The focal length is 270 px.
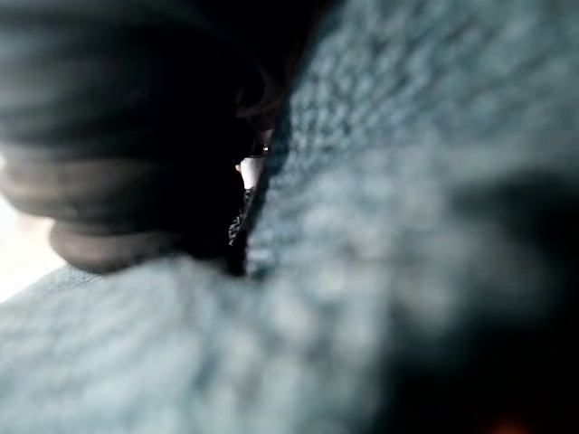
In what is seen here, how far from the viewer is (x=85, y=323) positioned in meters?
0.055

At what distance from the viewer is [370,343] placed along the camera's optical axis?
0.157 ft

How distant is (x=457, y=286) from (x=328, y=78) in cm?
4.0

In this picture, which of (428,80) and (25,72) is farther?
(428,80)

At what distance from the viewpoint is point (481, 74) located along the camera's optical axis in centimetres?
7.7

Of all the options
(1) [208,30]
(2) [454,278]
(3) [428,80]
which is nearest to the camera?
(2) [454,278]

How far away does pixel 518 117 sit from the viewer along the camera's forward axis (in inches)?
2.59

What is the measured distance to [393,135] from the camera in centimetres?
4.6

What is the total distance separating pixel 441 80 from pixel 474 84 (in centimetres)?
1.1

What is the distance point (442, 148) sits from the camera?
0.060 meters

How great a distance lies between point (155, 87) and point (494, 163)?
2.20 inches

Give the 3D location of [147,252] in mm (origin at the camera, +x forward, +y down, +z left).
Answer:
(62, 6, 30)

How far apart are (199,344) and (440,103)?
93 mm

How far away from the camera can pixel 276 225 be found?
5.0 centimetres

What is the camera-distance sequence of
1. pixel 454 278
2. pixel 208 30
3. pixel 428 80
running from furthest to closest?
1. pixel 428 80
2. pixel 208 30
3. pixel 454 278

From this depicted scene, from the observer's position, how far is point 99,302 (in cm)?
6.5

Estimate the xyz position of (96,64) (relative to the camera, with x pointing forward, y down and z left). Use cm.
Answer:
(4.6, -2.8, 3.1)

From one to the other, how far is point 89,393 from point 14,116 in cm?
4.9

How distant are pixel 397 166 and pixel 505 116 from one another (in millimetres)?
50

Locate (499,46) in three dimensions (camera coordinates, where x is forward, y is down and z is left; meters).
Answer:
(0.074, -0.050, -0.059)

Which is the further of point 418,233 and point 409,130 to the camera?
point 409,130

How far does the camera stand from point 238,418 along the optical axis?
0.106 ft
